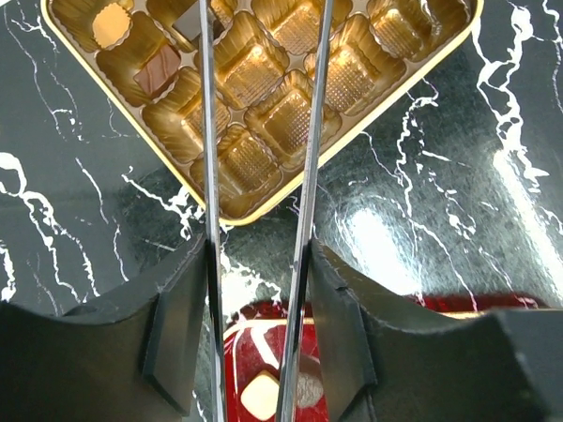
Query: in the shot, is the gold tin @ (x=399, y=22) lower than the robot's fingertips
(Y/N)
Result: N.
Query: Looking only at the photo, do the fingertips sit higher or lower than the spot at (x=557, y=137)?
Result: Lower.
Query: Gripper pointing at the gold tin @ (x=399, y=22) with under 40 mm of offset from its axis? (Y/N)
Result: N.
